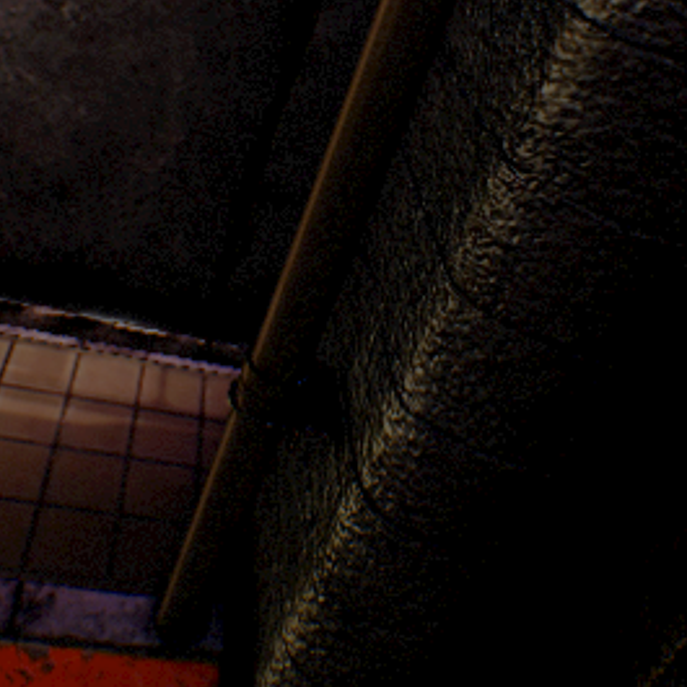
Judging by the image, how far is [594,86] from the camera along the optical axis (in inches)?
72.9

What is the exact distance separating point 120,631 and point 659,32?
3.03 m

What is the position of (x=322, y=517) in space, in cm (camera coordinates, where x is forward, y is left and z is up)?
(304, 7, -56)

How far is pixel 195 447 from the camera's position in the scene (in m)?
4.45

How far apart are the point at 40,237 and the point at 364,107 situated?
280 cm

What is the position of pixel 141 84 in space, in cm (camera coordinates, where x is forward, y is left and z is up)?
(397, 101, 131)

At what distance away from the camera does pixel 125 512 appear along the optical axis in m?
4.03

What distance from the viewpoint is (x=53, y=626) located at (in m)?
3.54

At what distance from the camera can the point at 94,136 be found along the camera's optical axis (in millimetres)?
4130

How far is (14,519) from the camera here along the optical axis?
381cm

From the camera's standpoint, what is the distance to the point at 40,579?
3.66 meters

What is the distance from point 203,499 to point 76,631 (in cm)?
80

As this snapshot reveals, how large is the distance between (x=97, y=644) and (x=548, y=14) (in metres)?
2.92

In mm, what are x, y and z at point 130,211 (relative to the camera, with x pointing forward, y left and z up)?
(4443, 1146, 742)

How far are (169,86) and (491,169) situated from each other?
2.38 metres

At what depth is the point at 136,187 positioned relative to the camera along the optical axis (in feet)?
14.3

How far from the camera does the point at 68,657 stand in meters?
3.49
